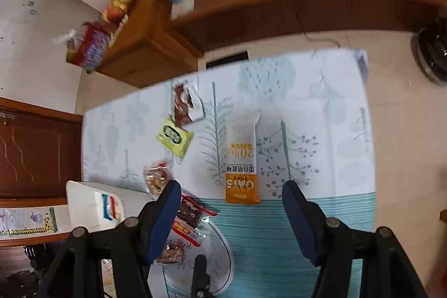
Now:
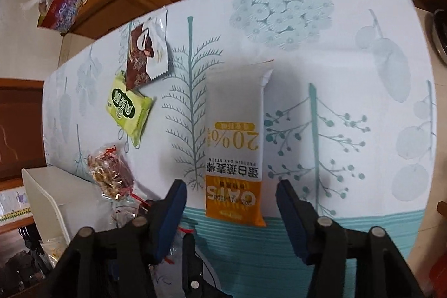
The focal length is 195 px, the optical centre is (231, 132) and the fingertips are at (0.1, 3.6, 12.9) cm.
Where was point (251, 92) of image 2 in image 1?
[249, 128]
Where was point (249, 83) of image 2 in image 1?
[248, 123]
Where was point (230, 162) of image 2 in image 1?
[239, 165]
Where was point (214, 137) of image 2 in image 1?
[230, 152]
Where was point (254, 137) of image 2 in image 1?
[251, 150]
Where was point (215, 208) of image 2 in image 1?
[231, 193]
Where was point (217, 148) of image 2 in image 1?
[232, 157]
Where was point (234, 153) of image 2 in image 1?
[241, 160]
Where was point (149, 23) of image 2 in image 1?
[188, 85]
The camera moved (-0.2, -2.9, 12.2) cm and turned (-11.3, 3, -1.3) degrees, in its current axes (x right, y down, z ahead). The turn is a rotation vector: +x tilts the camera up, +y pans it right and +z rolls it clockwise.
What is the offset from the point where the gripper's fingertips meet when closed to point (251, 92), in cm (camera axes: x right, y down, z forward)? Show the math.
Match in image 1: (249, 128)
Lens distortion: small
Corrected for the turn = (249, 128) rotated by (11.3, -3, 1.3) degrees = (240, 89)
Shift in x = 240 - 251 = -11 px
Pixels from centre = 240 - 231 = 9 px
Depth = (focal length × move right - pixels from centre × move ahead) / shift = (195 × (-0.2) - 9 × 12.2) / (-11) = (-39 - 109.8) / (-11) = -148.8 / (-11) = 13.5 cm
Right of the camera = (x - centre x) × depth / focal length = (251 - 231) × 13.5 / 195 = 1.4 cm
Down from the camera = (y - centre y) × depth / focal length = (92 - 132) × 13.5 / 195 = -2.8 cm
Offset = (right, down, depth) - fingertips = (1.4, -2.8, 13.5) - (0.1, 3.6, 12.9) = (1.3, -6.4, 0.6) cm
Would the fingertips close on that exact spot? no
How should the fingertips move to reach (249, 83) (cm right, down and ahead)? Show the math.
Match in image 1: (248, 123)
Lens distortion: small
Corrected for the turn = (248, 123) rotated by (11.3, -3, 1.3) degrees = (239, 84)
Shift in x = 239 - 249 = -10 px
Pixels from centre = 239 - 231 = 8 px
Depth = (focal length × move right - pixels from centre × move ahead) / shift = (195 × (-0.2) - 8 × 12.2) / (-10) = (-39 - 97.6) / (-10) = -136.6 / (-10) = 13.7 cm
Right of the camera = (x - centre x) × depth / focal length = (249 - 231) × 13.7 / 195 = 1.3 cm
Down from the camera = (y - centre y) × depth / focal length = (83 - 132) × 13.7 / 195 = -3.4 cm
Offset = (right, down, depth) - fingertips = (1.3, -3.4, 13.7) - (0.1, 3.6, 12.9) = (1.2, -7.0, 0.8) cm
Would the fingertips close on that exact spot? no
